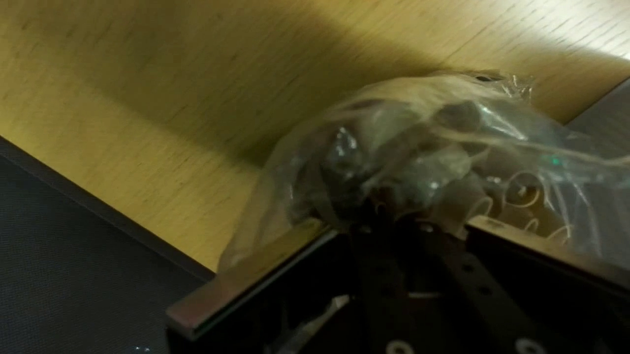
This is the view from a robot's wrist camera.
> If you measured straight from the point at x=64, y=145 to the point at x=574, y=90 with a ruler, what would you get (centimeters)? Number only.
41.2
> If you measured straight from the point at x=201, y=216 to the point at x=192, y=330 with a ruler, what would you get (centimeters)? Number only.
28.2
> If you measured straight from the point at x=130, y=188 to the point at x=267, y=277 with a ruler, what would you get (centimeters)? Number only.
28.4
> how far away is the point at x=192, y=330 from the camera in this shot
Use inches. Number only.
3.2
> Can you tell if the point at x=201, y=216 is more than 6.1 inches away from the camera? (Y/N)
Y
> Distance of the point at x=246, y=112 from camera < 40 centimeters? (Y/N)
Y
